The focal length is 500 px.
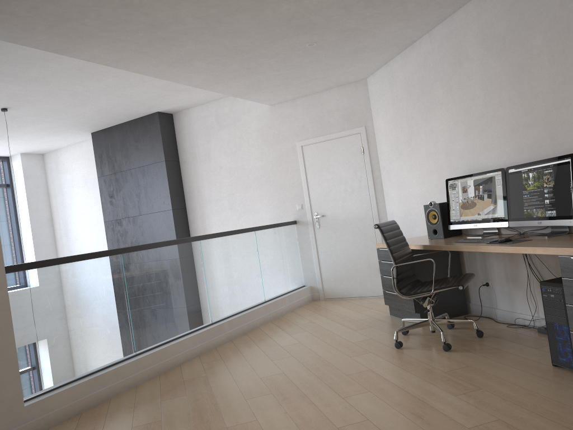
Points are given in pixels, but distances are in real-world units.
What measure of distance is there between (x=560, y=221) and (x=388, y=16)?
2.16 m

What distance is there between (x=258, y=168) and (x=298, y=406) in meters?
4.36

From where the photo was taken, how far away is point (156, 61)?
4.45 metres

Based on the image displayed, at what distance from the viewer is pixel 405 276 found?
13.3 ft

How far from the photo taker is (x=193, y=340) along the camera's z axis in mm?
4575

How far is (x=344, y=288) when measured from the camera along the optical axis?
6426 mm

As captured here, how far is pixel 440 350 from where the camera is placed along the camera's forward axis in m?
3.71

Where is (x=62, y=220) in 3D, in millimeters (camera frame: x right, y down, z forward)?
(-4122, 108, 9128)

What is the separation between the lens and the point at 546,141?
3.55 meters

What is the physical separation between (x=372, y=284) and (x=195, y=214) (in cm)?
296

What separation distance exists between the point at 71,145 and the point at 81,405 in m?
6.42

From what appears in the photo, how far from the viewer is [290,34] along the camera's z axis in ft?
14.0

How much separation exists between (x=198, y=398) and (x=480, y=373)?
6.14ft

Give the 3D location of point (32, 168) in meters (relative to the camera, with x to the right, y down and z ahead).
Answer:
(-4.64, -0.84, 9.05)

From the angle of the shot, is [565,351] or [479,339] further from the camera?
[479,339]

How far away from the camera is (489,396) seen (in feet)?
9.03

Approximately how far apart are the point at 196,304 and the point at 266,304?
3.62ft

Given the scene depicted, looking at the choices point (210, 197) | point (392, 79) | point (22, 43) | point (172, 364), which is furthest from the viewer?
point (210, 197)

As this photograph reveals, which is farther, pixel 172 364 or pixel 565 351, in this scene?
pixel 172 364

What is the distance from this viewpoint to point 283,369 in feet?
12.5

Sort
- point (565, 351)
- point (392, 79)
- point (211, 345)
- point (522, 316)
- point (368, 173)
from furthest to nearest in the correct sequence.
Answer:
1. point (368, 173)
2. point (392, 79)
3. point (211, 345)
4. point (522, 316)
5. point (565, 351)

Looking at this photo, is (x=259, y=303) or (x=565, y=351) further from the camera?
(x=259, y=303)

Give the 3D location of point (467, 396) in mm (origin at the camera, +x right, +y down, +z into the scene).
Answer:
(1017, 1020, 2789)
